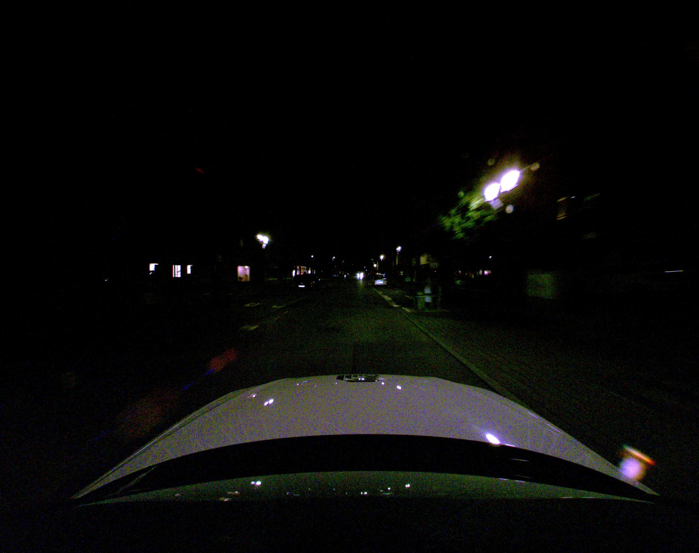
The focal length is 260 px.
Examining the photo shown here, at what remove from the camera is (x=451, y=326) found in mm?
7498

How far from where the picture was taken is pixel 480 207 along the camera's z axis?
1150 cm

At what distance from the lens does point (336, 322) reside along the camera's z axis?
878cm

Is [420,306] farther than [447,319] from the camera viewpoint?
Yes

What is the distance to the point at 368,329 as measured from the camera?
758cm

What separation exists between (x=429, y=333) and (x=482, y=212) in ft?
24.9

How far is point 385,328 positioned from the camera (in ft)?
24.9

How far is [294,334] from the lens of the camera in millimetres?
6957

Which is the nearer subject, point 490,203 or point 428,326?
point 428,326

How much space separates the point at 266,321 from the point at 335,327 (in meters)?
2.78

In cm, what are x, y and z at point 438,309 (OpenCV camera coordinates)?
(346, 139, 1072)

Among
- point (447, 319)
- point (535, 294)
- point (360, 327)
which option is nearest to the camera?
point (360, 327)

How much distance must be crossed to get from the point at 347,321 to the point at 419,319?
2432mm

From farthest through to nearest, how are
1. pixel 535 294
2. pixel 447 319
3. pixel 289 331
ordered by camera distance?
pixel 535 294, pixel 447 319, pixel 289 331

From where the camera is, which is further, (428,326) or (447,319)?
(447,319)

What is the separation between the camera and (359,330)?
290 inches

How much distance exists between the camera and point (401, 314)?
1043 cm

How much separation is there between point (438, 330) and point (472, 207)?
5226 millimetres

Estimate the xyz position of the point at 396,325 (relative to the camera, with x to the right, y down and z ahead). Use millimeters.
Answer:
(1296, 1538, 8048)

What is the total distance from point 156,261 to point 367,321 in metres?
21.3

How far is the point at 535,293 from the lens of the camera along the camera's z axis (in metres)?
10.1

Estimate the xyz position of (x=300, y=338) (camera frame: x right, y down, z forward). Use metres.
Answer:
(-1.32, 1.55, 6.48)

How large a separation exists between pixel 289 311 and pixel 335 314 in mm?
2483
